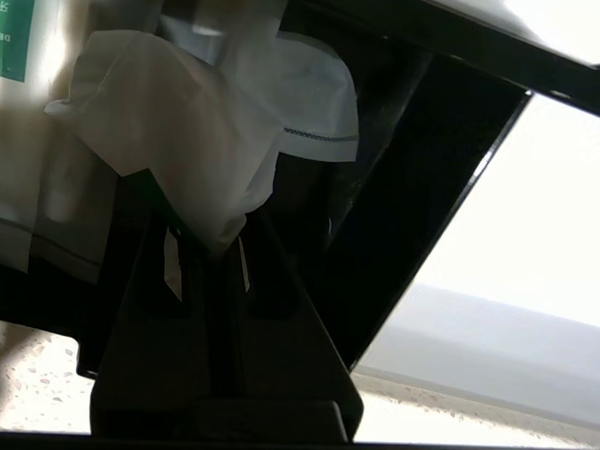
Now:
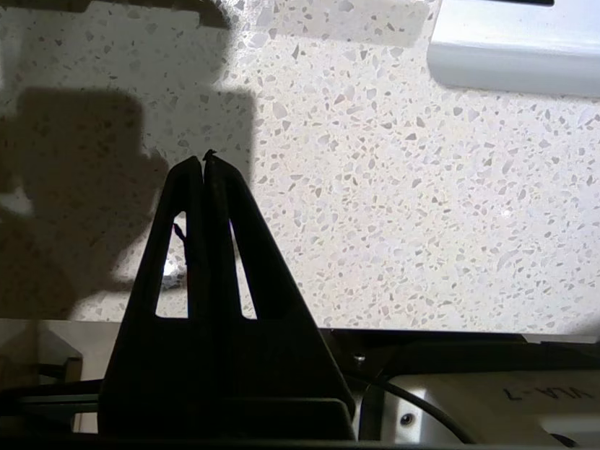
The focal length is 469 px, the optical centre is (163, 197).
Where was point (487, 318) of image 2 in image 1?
out of view
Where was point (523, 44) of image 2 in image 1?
[381, 356]
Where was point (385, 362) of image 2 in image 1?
out of view
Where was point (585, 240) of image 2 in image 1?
out of view
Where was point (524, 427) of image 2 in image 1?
out of view
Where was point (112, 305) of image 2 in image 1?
out of view
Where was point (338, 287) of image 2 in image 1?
out of view
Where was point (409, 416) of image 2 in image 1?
out of view
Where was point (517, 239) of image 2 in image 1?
out of view
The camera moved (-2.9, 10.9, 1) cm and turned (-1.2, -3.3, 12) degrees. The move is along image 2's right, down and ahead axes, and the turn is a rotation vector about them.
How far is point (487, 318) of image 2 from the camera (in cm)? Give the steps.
Same point in image 1: out of view, so can't triangulate
Estimated depth ≈ 25.4 cm
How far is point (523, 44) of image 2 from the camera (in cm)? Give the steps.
Same point in image 1: (381, 356)
Lens distortion: too large to triangulate
Estimated depth ≈ 19.4 cm
